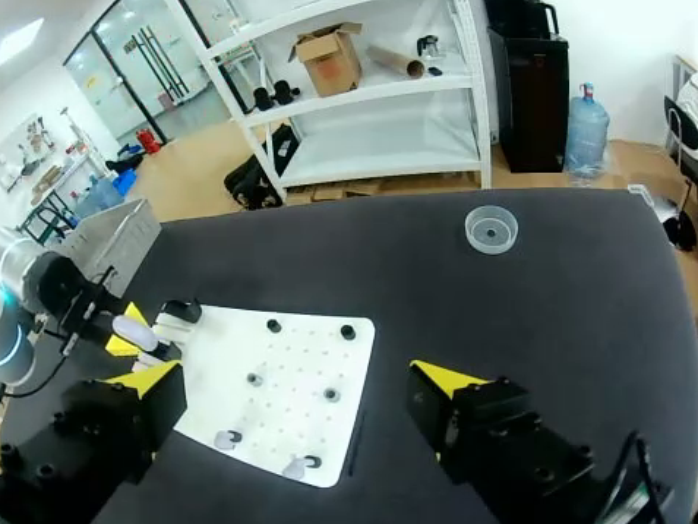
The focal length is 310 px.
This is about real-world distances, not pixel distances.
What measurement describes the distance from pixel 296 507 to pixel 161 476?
0.514 ft

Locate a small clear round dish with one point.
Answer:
(492,229)

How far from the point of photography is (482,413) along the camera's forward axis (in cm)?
6.6

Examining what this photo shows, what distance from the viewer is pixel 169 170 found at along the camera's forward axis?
2876 mm

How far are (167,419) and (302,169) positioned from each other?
1.740 m

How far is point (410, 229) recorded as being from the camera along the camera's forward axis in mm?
360

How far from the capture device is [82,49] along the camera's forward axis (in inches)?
91.62

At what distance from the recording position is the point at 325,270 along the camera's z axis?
0.353 meters

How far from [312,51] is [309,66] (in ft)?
0.319

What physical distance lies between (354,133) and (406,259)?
1.649 m

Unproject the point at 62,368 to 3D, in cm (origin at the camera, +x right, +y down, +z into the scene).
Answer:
(-51.8, 20.4, 36.0)

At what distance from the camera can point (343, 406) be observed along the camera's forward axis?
0.243 meters

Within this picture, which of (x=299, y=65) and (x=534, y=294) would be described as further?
(x=299, y=65)

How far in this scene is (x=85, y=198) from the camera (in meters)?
2.043

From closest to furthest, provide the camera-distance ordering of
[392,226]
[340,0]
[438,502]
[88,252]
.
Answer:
[438,502]
[392,226]
[88,252]
[340,0]

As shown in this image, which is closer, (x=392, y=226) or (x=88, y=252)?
(x=392, y=226)

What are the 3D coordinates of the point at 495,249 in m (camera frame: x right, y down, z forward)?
(0.156, -0.013, 0.302)

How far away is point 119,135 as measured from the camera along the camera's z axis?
3.669m
